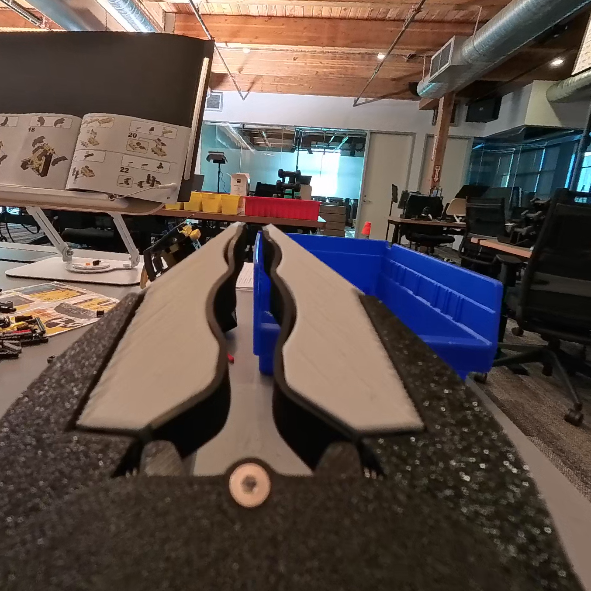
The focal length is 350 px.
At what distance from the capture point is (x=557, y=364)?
2.006 meters

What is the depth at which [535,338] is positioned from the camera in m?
2.732

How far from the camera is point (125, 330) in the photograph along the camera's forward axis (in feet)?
0.267

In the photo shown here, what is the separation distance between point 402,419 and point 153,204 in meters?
0.512

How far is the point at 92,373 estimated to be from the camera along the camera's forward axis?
0.233 feet

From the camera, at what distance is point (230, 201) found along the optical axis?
1.847 meters

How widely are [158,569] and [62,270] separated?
65.9cm

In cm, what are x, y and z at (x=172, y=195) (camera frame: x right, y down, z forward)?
(-18.5, -14.9, 49.3)

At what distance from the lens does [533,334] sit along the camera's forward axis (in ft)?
9.169

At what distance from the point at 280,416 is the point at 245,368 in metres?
0.262

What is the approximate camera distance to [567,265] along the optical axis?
173.1cm

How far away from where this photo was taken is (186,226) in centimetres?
36.8

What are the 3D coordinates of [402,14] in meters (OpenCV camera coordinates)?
(1.426, -3.807, 4.581)
